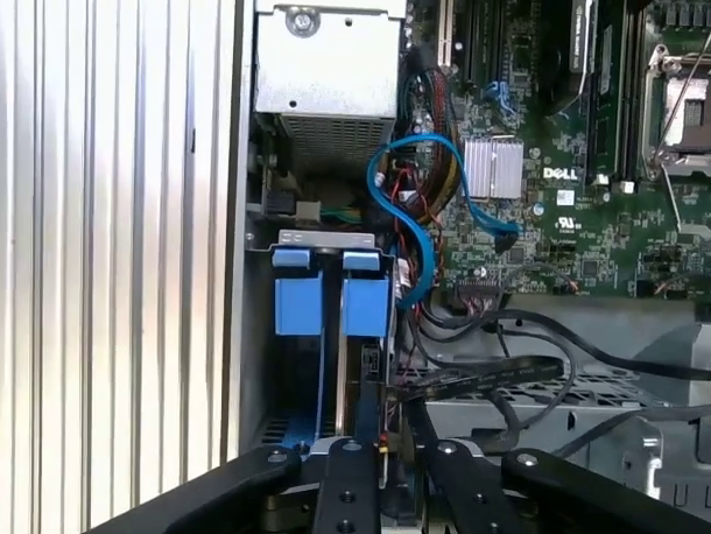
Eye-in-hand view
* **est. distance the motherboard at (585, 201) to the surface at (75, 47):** 41 cm.
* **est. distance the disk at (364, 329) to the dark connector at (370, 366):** 2 cm.
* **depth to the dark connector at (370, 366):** 22 cm.
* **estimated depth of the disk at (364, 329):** 21 cm.
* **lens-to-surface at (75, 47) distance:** 35 cm.
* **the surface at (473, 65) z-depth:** 34 cm.
